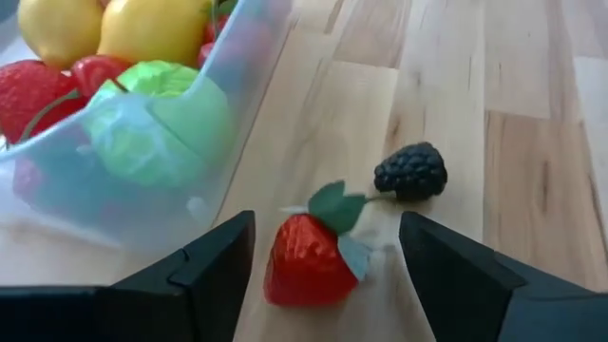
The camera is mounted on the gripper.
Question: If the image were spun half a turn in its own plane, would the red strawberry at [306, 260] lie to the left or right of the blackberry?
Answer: right

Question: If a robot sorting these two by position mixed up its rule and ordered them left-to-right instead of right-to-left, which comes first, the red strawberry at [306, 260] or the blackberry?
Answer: the red strawberry

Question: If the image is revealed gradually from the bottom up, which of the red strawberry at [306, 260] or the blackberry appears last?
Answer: the blackberry

